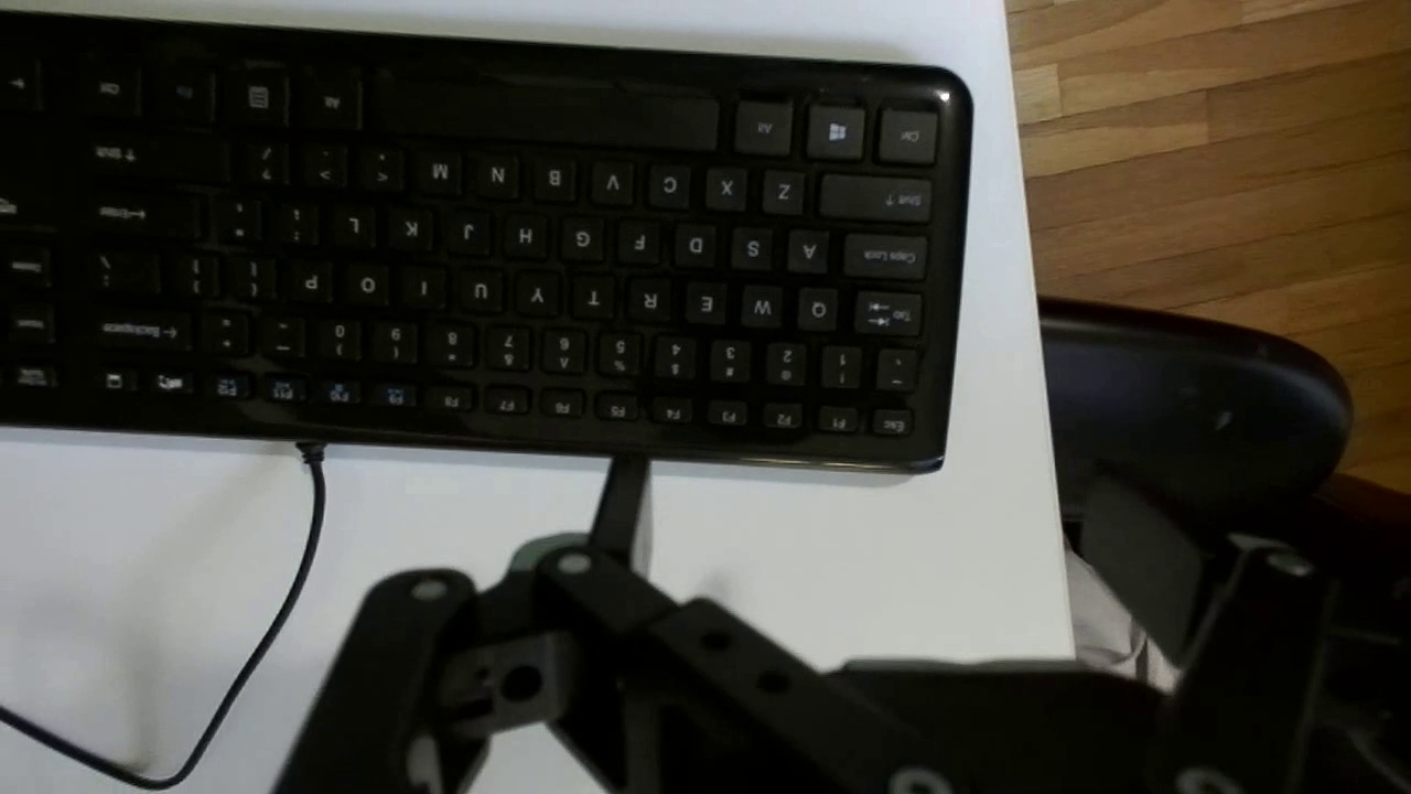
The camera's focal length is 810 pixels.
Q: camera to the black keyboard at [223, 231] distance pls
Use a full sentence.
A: The estimated depth of the black keyboard at [223, 231] from the camera is 270mm.
